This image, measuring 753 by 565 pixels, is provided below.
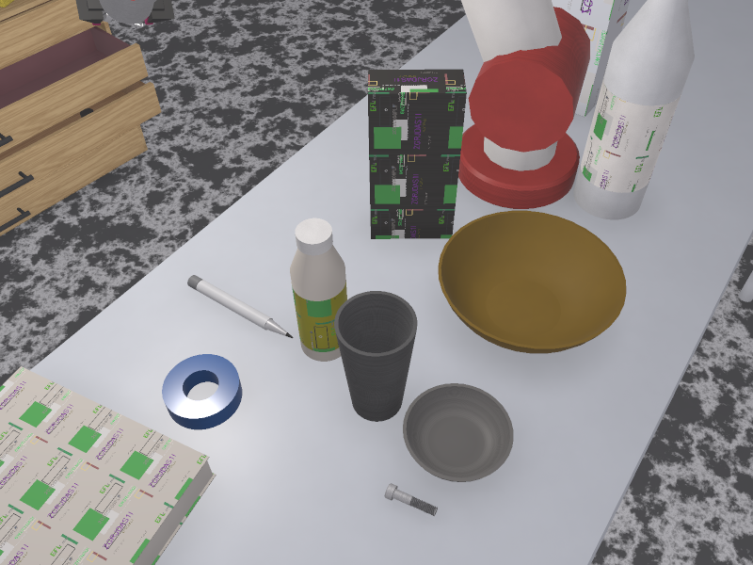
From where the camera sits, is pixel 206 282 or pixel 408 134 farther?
pixel 206 282

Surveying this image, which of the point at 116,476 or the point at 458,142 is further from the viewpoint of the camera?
the point at 458,142

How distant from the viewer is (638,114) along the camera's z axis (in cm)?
68.3

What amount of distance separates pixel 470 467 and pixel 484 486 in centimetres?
1.9

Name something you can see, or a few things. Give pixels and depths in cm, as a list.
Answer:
- box (414, 151): 67.9 cm
- bowl (457, 432): 60.7 cm

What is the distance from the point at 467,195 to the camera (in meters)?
0.816

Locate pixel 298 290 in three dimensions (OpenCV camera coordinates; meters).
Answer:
(-0.066, 0.007, 0.595)

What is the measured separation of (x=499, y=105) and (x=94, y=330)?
1.518 feet

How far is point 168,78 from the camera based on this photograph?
2.081 meters

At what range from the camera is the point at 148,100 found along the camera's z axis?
1.595 m

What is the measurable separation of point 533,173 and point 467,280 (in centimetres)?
16.6

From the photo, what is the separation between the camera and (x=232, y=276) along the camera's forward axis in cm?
73.5

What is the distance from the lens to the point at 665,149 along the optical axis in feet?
2.851

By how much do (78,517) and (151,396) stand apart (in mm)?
132

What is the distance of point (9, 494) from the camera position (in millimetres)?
543

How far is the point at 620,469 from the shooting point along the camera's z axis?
1.927ft

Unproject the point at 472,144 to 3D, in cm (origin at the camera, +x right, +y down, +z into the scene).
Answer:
(11.3, -16.1, 82.2)

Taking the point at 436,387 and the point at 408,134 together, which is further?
the point at 408,134
